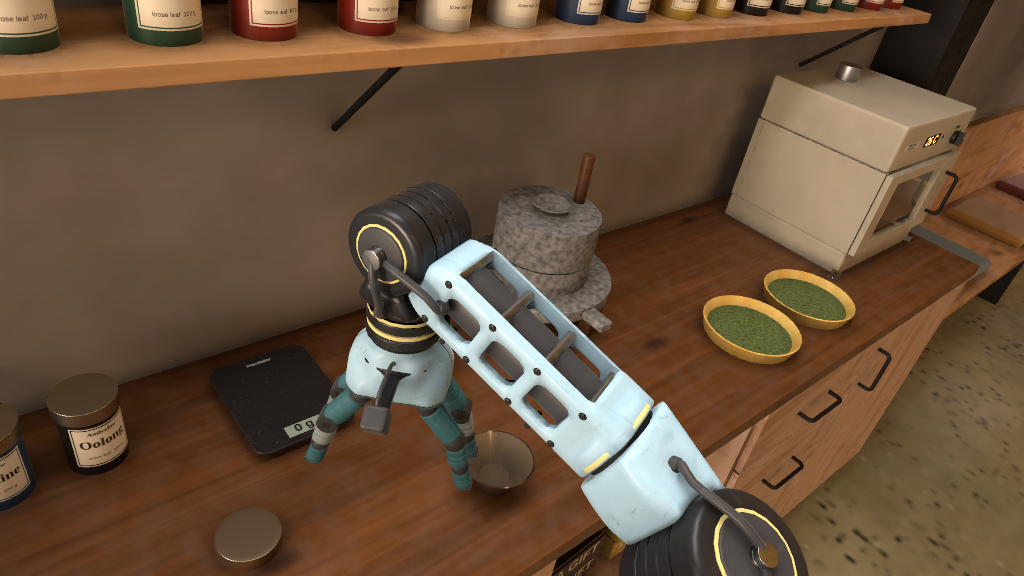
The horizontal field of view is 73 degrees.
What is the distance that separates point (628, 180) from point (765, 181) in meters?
0.426

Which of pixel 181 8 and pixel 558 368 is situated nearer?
pixel 558 368

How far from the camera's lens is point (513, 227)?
1258 millimetres

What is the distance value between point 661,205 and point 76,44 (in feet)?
4.971

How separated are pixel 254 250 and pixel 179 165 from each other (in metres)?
0.204

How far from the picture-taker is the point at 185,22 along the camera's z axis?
30.26 inches

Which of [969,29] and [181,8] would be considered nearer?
[181,8]

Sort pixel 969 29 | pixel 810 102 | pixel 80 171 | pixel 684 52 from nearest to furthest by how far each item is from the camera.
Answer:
pixel 80 171 → pixel 684 52 → pixel 810 102 → pixel 969 29

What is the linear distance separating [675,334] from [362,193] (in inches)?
28.77

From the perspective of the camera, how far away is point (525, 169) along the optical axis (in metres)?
1.514

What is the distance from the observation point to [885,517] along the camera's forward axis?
7.873 feet

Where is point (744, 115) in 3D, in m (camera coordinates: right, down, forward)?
(0.672, -0.498, 1.994)

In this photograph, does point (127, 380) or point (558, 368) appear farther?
point (127, 380)

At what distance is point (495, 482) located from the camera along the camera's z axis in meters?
1.075

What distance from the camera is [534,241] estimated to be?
4.089ft

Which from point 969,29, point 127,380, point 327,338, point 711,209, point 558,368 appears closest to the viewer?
point 558,368

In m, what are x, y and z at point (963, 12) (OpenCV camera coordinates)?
(1.382, -0.843, 2.113)

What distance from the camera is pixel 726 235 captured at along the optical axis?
1941 mm

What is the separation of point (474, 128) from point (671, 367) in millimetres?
624

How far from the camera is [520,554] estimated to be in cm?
99.9

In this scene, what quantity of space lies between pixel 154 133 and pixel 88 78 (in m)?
0.295

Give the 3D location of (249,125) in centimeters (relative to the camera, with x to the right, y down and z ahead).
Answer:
(-40.2, -24.9, 105.8)

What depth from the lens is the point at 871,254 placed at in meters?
1.950
